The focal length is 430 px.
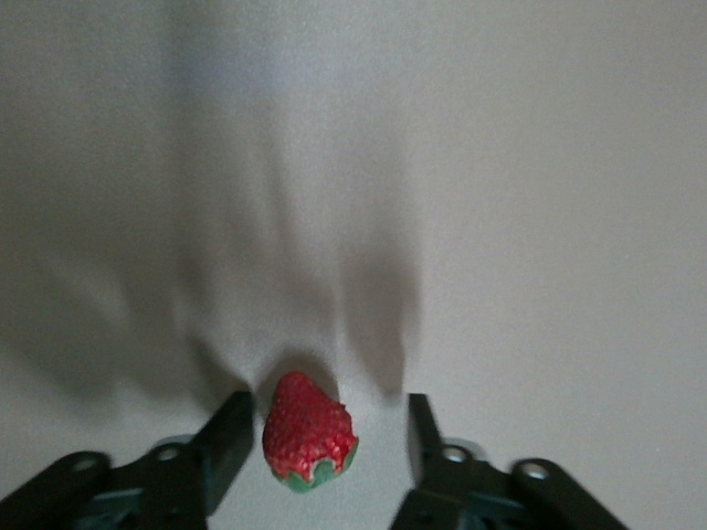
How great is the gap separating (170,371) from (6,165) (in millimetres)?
75

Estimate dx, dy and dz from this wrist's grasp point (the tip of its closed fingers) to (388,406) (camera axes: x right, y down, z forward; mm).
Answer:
(22, -9, 2)

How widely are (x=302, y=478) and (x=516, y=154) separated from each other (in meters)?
0.130

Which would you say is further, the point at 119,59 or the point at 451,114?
the point at 451,114

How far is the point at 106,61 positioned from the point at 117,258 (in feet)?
0.180

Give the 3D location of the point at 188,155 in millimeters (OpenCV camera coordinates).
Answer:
(-50, -34, 126)

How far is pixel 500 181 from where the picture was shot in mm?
153

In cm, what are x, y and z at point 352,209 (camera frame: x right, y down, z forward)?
(-0.1, -2.0, 14.2)

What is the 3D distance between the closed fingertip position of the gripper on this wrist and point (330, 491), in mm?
27

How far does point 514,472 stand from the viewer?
107 mm

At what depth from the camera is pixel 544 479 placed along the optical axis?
0.102 m

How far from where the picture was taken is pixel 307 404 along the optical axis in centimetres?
13.9

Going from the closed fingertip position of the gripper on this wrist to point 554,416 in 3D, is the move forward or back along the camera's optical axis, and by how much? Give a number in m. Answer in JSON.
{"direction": "forward", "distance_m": 0.025}

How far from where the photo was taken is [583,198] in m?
0.163

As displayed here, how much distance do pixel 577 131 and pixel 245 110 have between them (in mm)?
117

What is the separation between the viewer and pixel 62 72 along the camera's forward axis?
0.113 m

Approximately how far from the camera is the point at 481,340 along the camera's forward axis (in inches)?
6.64

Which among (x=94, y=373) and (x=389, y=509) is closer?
(x=94, y=373)

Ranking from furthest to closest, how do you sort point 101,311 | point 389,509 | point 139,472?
point 389,509
point 101,311
point 139,472

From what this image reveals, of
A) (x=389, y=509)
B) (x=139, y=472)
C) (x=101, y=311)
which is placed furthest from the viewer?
(x=389, y=509)

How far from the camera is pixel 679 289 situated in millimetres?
188

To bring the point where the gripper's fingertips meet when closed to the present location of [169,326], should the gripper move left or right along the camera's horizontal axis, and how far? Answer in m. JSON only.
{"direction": "left", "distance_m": 0.050}

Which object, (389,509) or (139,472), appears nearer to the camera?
(139,472)

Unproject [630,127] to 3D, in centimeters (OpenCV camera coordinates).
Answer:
(10.3, -5.4, 16.0)

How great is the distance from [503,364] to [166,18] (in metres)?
0.166

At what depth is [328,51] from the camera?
0.128 metres

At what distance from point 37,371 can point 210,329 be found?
0.053 m
